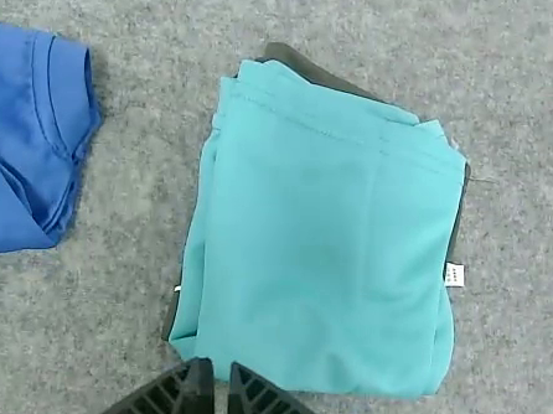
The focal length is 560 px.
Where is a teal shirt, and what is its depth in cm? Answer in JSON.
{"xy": [326, 249], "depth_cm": 30.3}
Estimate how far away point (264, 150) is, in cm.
28.7
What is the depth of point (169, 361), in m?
0.31
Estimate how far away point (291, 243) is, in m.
0.30
